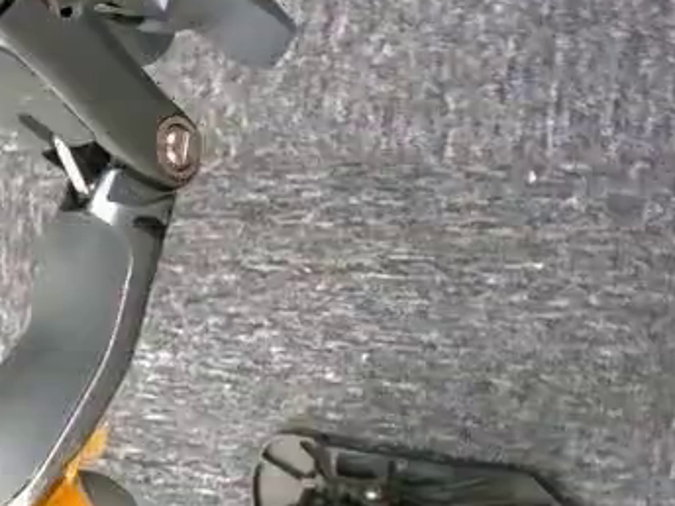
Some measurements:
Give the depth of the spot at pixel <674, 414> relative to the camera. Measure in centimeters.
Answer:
59.7 centimeters
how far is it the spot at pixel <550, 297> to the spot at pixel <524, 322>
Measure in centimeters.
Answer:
2.4 centimeters
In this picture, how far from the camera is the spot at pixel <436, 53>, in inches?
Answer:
24.3 inches
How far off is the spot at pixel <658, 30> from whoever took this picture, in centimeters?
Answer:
58.0 centimeters
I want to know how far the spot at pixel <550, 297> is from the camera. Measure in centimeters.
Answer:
61.2 centimeters
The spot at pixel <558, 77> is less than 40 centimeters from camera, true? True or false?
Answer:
false
